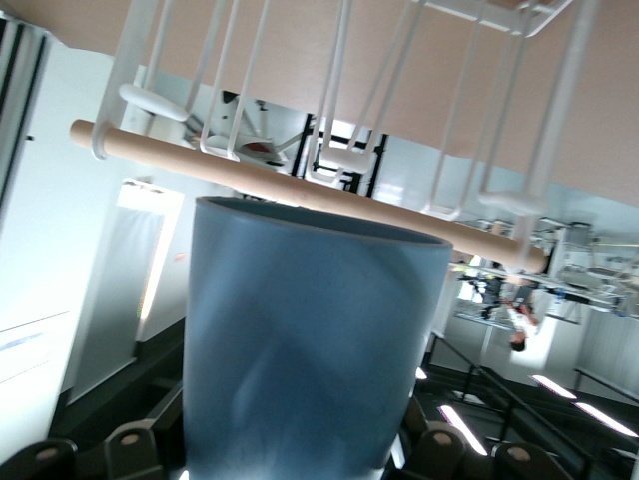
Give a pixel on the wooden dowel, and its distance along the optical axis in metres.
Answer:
(300, 191), 0.191 metres

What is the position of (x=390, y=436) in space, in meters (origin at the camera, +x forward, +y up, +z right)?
(0.109, -0.054, 0.019)

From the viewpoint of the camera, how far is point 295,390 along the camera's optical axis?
91 millimetres

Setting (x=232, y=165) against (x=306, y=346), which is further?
(x=232, y=165)

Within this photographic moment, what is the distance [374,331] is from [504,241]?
5.25 inches

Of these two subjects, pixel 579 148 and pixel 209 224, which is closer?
pixel 209 224

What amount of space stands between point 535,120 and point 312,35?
0.828 feet

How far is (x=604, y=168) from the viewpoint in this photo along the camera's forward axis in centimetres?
50.5

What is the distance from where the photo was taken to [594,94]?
0.33 metres

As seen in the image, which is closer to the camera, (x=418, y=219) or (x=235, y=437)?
(x=235, y=437)

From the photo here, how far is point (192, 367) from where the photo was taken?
10.2 centimetres

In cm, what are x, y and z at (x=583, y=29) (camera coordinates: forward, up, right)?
(19.3, 10.8, 13.1)

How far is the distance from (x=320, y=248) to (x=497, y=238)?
145 mm

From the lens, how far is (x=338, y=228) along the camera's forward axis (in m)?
0.14

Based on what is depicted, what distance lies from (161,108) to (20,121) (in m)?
0.54

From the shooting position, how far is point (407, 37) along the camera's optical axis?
0.30m

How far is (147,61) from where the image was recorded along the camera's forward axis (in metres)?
0.54

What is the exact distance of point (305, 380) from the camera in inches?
3.55
